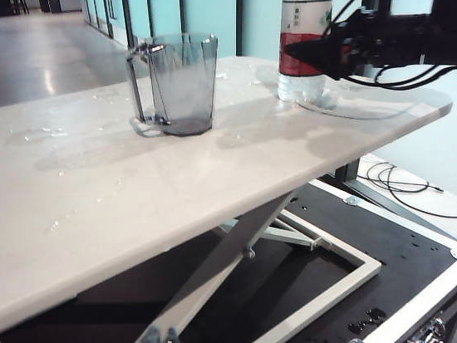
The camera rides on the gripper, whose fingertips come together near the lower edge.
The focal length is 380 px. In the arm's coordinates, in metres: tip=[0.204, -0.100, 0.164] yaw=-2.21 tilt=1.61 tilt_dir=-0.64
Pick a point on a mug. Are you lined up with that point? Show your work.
Mug: at (174, 82)
Where the gripper would land, going straight down: below the picture
Error right in the picture ≈ -0.020 m
Error up in the picture ≈ 0.354 m
Picture right, in the arm's axes = (cos(yaw), sin(yaw)) = (cos(-2.21), sin(-2.21)) = (-0.597, -0.803)
Picture up, in the arm's axes = (-sin(yaw), cos(yaw)) = (0.803, -0.597)
Move = error right × picture right + error up × picture up = -0.020 × (-0.597, -0.803) + 0.354 × (0.803, -0.597) = (0.296, -0.195) m
New position = tip + move = (0.204, -0.100) + (0.296, -0.195) = (0.500, -0.295) m
Distance to move = √(0.296² + (-0.195)²) = 0.354 m
Lined up (within 0.02 m)? 0.354 ≥ 0.02, so no
